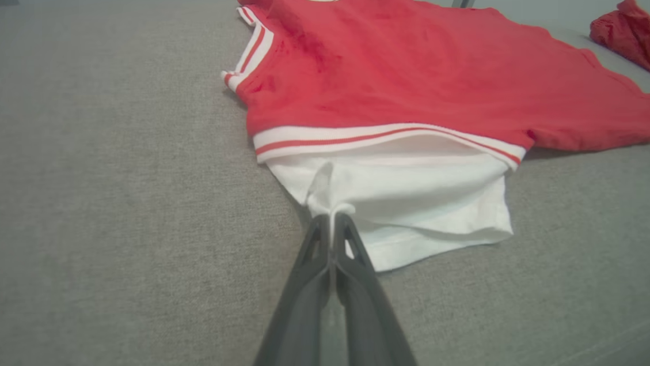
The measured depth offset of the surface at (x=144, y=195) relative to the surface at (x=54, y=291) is 2.9 centimeters.
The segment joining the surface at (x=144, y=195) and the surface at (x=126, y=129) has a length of 5.0 centimeters.
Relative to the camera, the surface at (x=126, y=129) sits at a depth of 16.3 centimeters.
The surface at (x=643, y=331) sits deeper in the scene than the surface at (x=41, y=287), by 2.9 centimeters.
